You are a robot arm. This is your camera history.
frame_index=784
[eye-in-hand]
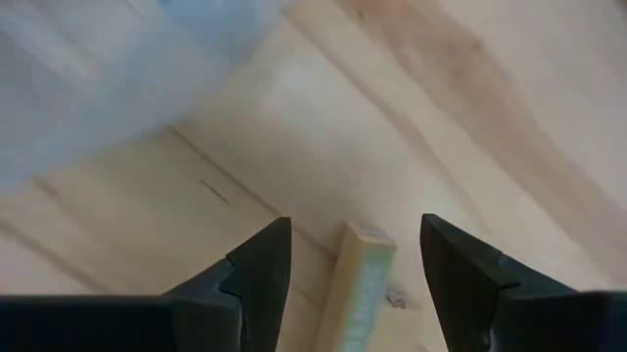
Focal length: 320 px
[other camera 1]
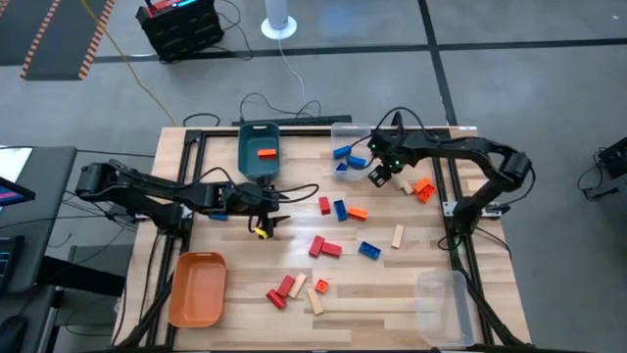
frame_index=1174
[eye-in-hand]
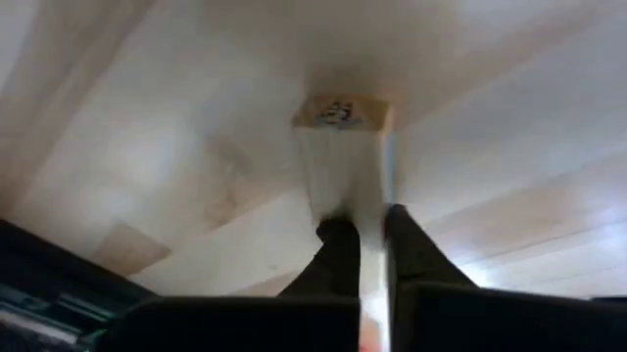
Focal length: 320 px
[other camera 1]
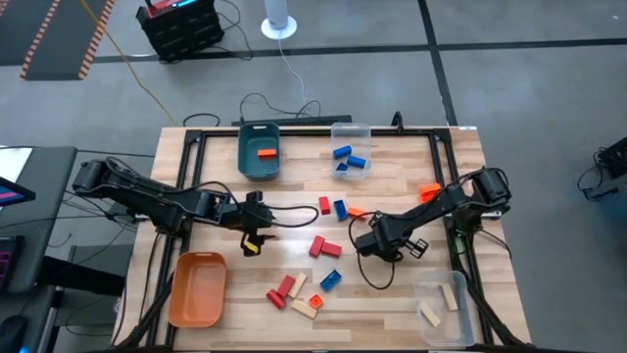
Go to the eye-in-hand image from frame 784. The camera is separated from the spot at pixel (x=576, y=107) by 0.140 m.
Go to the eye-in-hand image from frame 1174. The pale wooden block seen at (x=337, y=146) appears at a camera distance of 0.087 m.
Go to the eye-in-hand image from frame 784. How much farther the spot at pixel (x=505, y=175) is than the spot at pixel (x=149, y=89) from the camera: 0.025 m.
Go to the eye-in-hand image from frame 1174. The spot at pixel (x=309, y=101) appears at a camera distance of 0.091 m.
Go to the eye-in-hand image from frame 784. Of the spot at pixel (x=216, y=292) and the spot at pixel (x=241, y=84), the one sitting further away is the spot at pixel (x=241, y=84).
